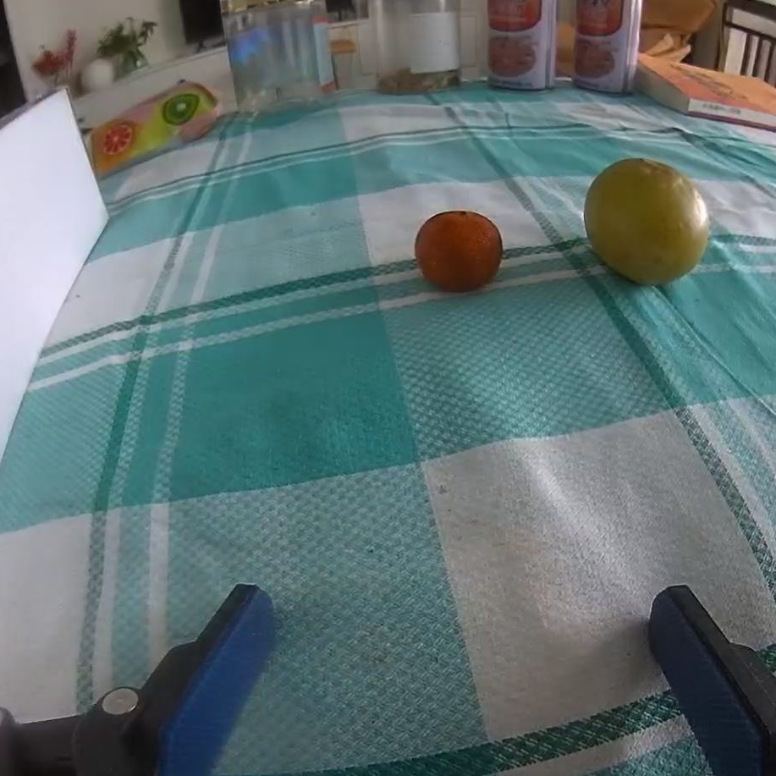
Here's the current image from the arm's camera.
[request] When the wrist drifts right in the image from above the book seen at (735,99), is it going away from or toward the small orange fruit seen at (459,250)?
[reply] away from
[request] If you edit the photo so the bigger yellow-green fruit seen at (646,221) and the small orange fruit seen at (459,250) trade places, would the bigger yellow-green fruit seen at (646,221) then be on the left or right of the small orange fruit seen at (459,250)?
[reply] left
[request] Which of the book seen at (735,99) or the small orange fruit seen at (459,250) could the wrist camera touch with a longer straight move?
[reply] the book
